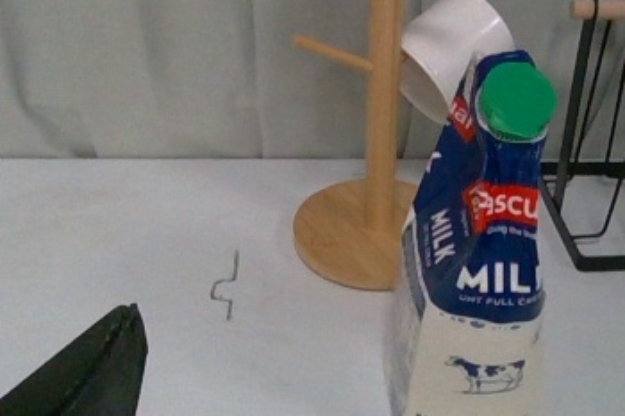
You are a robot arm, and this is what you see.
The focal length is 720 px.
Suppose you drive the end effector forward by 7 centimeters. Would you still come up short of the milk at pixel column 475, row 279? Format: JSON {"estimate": true}
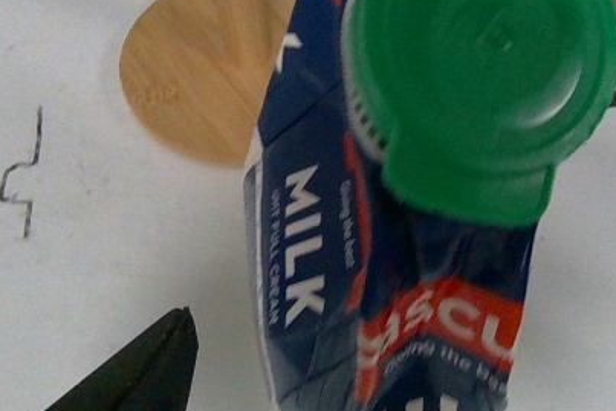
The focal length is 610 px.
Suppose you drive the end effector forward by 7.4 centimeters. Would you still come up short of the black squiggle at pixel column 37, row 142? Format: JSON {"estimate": true}
